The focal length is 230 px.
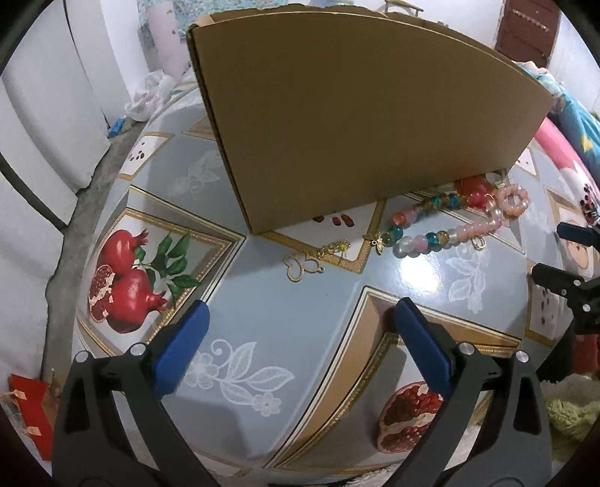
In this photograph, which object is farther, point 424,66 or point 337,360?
point 337,360

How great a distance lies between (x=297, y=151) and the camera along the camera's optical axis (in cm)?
9.1

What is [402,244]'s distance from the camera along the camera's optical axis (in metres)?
0.132

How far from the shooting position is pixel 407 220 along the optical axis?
135mm

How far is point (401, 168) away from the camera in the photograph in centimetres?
12.2

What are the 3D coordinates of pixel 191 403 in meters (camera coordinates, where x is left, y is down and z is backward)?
(0.059, 0.088, -0.089)

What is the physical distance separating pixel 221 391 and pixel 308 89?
0.454 ft

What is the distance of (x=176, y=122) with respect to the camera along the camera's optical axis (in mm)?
210

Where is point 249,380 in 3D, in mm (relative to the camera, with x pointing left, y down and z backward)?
(26, 71, -97)

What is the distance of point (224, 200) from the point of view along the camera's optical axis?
151 mm

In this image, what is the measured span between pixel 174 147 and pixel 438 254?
0.239m

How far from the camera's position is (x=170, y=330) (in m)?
0.079

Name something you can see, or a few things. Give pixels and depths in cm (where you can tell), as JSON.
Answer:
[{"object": "patterned tablecloth", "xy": [308, 311], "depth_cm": 11.5}, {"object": "cardboard box", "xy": [356, 112], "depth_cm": 8.0}, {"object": "gold butterfly pendant", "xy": [303, 266], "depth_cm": 12.7}, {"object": "small pink bead ring", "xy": [513, 198]}, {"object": "multicoloured bead strand", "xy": [420, 232]}]

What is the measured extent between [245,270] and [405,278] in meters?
0.091

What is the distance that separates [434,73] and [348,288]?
11.5 centimetres

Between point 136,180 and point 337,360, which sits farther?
point 136,180

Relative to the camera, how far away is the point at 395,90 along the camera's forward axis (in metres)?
0.072

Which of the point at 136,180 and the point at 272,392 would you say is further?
the point at 136,180
